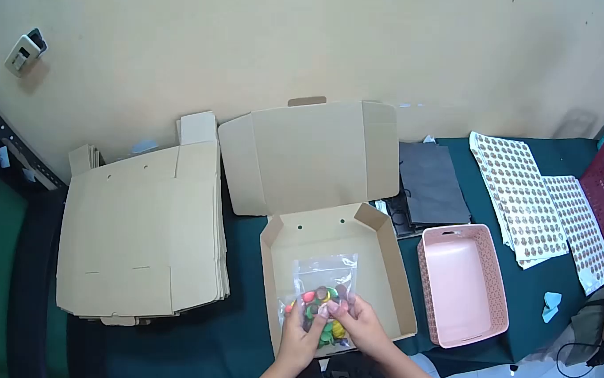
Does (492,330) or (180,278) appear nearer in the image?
(180,278)

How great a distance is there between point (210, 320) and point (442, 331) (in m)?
0.617

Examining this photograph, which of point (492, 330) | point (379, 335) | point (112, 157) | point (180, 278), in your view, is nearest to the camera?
point (379, 335)

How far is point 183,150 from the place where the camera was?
0.613 meters

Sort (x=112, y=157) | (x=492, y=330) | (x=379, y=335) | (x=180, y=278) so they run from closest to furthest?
1. (x=379, y=335)
2. (x=180, y=278)
3. (x=492, y=330)
4. (x=112, y=157)

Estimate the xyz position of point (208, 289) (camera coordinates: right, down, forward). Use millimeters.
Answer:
(-173, 181, 453)

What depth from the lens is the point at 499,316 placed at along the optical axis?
1.761 ft

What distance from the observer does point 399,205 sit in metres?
0.744

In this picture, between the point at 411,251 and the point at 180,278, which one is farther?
the point at 411,251

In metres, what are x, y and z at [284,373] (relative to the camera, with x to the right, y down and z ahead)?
(-0.030, 0.265, 0.327)

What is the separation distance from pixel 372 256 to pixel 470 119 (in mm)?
615

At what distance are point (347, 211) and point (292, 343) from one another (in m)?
0.470

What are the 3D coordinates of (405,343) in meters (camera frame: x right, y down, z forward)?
(0.259, 0.386, 0.567)

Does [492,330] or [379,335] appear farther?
[492,330]

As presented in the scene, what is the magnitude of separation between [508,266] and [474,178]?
324mm

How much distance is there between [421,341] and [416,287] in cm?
15.5

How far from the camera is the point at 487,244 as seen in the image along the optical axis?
64.0 centimetres

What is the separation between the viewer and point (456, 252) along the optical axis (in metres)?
0.678

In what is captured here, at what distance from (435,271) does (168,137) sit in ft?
2.755

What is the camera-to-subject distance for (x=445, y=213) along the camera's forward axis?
0.720 meters

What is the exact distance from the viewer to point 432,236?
66.0 centimetres

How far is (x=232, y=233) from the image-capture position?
0.725 meters

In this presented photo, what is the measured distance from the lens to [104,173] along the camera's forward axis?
23.11 inches
